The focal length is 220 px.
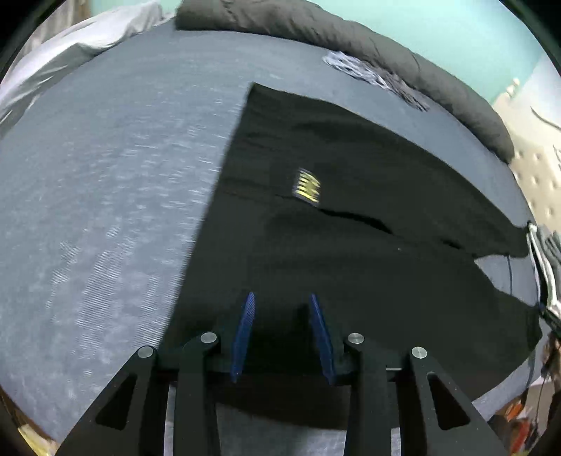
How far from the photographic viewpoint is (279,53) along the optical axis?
44.4cm

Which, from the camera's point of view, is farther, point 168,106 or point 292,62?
point 292,62

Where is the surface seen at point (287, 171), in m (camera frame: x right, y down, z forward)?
(0.007, -0.070, 0.216)

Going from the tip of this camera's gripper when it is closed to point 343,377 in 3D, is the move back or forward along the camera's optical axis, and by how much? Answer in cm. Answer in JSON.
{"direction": "back", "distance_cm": 6.7}

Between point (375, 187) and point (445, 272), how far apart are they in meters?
0.15

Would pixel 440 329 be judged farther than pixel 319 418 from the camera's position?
Yes

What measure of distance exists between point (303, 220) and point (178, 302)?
0.13m

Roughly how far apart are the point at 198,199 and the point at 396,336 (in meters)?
0.23

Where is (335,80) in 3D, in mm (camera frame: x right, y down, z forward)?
(132, -389, 416)

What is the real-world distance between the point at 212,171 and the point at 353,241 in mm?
162

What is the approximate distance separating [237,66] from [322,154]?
33.0 cm

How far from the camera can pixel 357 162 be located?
25.3 cm

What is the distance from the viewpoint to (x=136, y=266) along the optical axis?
0.15m

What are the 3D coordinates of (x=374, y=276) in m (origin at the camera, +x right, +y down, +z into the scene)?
(0.090, 0.036, 0.195)

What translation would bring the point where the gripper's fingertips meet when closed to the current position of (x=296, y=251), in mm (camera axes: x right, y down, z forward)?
(13, -24, 56)

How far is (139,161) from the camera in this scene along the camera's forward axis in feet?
0.63

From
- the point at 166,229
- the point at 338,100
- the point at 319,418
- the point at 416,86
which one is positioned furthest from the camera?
the point at 416,86

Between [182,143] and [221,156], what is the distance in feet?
0.17

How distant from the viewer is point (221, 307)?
0.15 metres

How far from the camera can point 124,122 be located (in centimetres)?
21.1

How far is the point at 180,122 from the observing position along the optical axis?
233mm

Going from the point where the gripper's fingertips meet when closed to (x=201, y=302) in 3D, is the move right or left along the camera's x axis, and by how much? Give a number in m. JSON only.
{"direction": "left", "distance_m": 0.061}

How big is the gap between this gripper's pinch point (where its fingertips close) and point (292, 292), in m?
0.04

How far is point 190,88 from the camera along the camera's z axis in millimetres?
278

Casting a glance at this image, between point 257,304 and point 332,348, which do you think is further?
point 257,304

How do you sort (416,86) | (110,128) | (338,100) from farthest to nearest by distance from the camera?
(416,86), (338,100), (110,128)

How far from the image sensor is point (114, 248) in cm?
14.9
